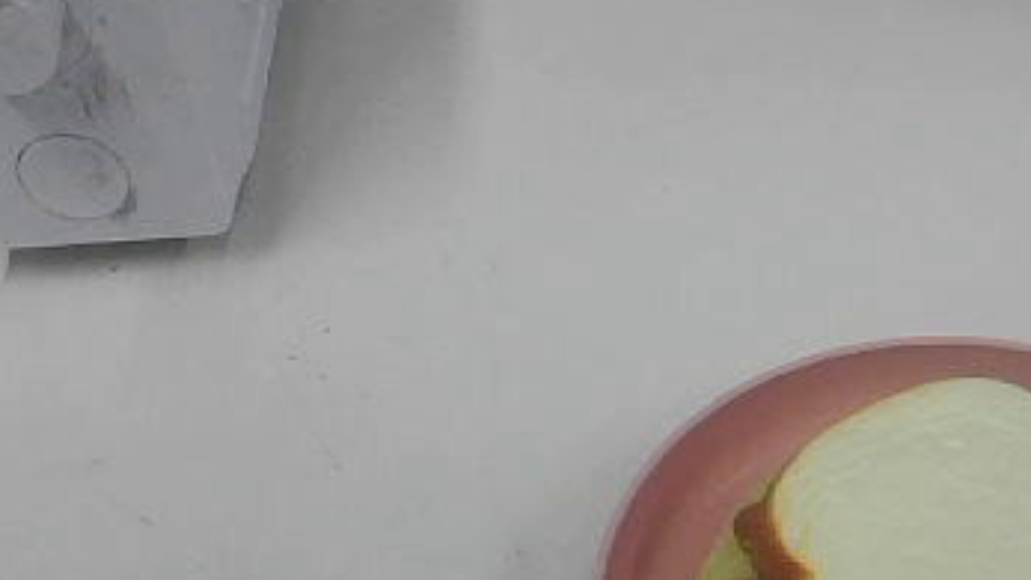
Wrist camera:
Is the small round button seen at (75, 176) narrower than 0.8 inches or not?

no

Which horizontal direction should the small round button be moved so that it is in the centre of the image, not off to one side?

right

